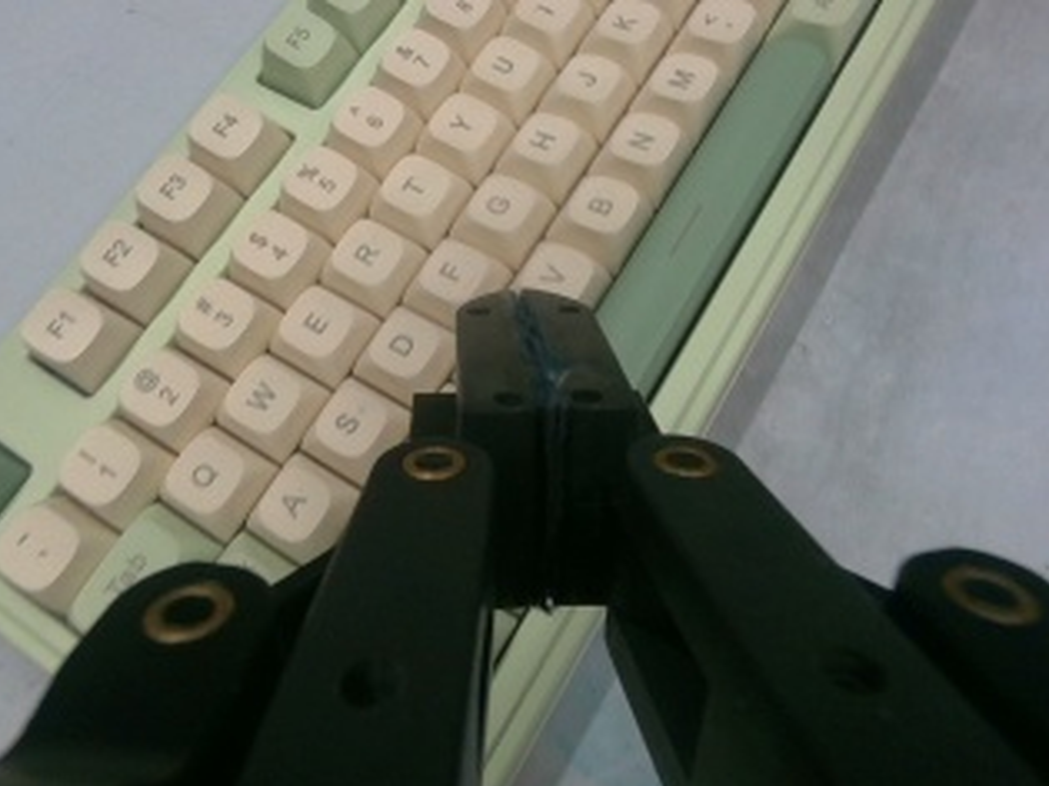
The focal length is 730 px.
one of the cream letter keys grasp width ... 0.7 inches.
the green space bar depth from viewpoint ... 5.9 inches.
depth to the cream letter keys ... 5.9 inches.
